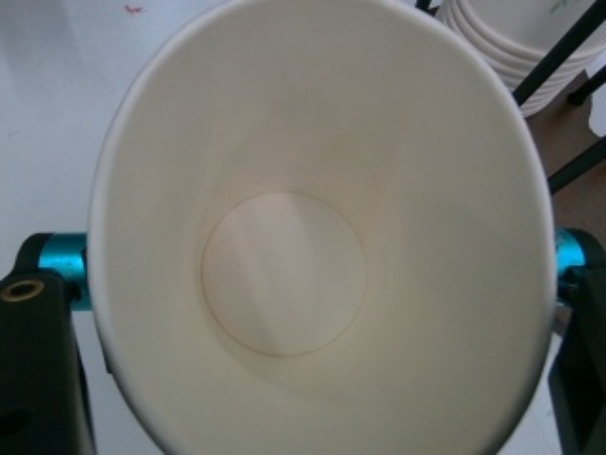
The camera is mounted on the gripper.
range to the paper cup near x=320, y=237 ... 12.3 cm
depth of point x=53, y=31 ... 22.6 cm
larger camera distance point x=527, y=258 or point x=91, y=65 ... Point x=91, y=65
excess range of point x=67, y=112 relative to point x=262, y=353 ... 9.5 cm
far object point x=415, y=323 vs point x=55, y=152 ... Point x=55, y=152
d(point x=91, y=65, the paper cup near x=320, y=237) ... 18.2 cm
